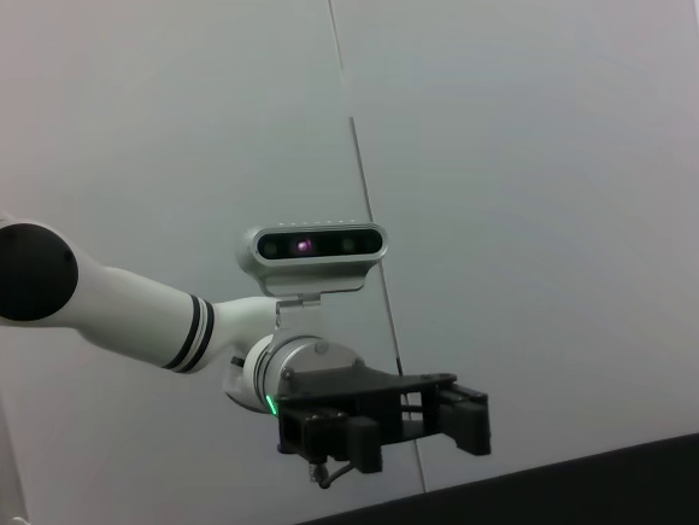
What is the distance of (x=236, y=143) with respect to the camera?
752mm

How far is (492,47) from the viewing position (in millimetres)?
798

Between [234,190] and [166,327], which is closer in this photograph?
[166,327]

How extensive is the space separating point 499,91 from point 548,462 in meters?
0.416

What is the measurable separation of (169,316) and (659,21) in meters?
0.663

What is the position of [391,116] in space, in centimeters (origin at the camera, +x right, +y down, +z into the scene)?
(4.5, -15.7, 78.1)

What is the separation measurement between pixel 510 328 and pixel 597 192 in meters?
0.183

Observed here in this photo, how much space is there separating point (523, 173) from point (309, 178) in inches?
9.44

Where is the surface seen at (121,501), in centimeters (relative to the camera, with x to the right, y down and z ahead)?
(-23.2, 24.2, 75.1)

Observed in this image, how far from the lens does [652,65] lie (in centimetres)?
83.2

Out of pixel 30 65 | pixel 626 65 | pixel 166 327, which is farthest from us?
pixel 626 65

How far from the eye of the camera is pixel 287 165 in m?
0.762

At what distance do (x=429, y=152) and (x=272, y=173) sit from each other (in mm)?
171

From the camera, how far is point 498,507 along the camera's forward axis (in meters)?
0.736

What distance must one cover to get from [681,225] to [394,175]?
1.118 ft

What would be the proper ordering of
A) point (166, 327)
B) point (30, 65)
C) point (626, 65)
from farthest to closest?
point (626, 65), point (30, 65), point (166, 327)

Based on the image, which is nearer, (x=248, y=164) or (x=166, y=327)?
(x=166, y=327)

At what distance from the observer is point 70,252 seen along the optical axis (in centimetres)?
44.3

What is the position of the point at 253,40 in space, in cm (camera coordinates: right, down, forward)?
(-9.8, -22.8, 75.1)

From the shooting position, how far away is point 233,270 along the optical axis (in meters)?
0.758

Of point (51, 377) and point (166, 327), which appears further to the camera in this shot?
point (51, 377)

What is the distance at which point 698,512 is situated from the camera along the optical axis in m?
0.672

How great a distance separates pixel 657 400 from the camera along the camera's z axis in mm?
842
